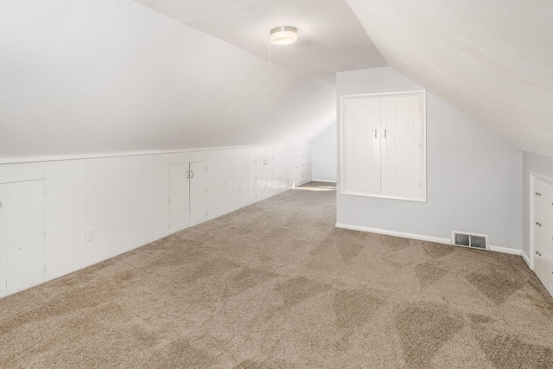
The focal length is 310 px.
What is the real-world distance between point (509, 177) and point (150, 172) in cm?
429

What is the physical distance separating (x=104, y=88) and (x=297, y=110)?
12.7 feet

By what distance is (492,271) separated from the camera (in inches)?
121

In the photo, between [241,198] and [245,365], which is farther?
[241,198]

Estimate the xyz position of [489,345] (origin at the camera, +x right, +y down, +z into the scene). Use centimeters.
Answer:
(132, 99, 195)

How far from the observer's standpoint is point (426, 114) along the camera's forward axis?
394 centimetres

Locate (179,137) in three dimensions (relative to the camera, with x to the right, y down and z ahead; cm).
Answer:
(-129, -62, 417)

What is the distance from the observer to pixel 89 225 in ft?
10.9

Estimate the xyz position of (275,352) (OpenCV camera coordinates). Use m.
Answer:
(-0.01, 1.02, 1.91)

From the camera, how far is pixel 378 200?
4.38 meters

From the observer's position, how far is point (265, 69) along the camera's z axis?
4.05 meters

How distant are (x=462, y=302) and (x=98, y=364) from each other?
101 inches

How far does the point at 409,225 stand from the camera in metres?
4.17

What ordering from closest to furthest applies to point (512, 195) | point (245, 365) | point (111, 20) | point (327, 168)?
1. point (245, 365)
2. point (111, 20)
3. point (512, 195)
4. point (327, 168)

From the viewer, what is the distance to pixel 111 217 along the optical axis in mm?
3531

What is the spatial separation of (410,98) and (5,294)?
4.69 meters

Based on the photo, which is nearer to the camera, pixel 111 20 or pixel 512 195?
pixel 111 20

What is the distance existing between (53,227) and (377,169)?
12.6 feet

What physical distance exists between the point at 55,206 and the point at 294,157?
19.3 ft

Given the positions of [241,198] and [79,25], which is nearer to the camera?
[79,25]

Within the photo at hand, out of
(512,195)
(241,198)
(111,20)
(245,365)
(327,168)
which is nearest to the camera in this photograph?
(245,365)

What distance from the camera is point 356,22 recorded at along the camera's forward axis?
272 centimetres

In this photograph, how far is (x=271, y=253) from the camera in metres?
3.65
